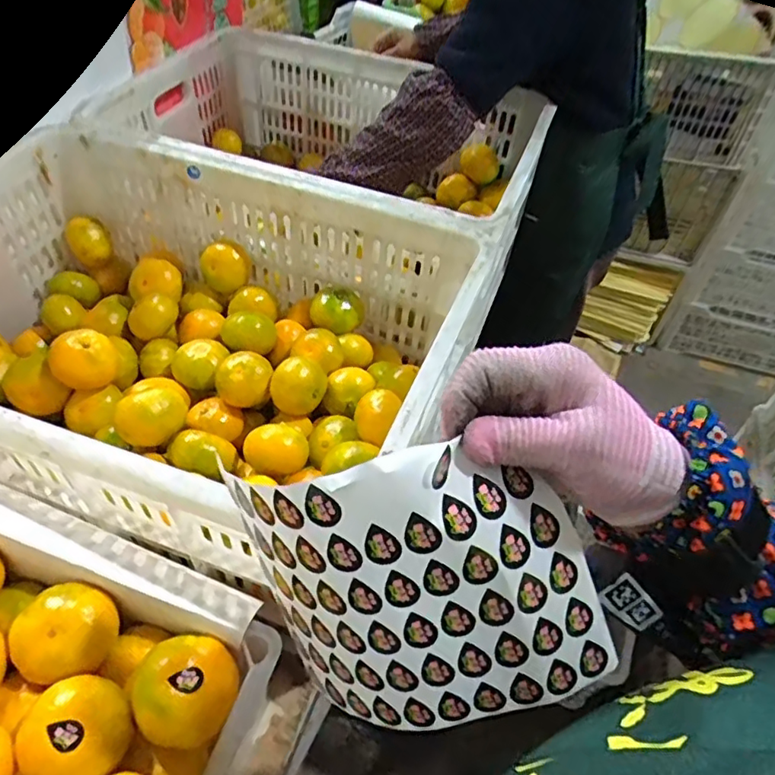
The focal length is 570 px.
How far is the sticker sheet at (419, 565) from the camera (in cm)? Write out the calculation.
Edge pixels: (278, 606), (580, 538)
Real size: about 15.8 cm
Apparent size = sqrt((580 - 278)^2 + (606 - 538)^2) = 310 px
Distance from the camera = focal length * real size / apparent size = 570 * 15.8 / 310 = 29.1 cm
